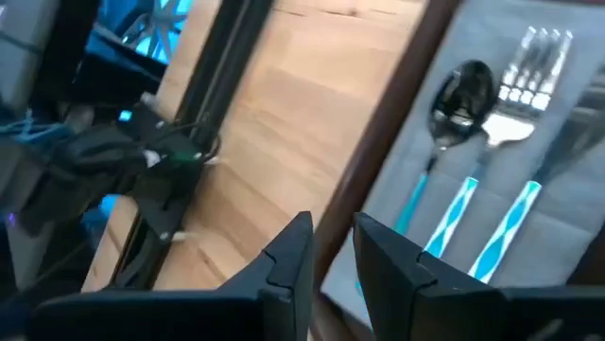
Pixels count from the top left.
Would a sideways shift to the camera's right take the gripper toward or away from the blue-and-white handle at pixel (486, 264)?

toward

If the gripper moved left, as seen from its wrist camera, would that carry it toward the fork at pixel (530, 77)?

no

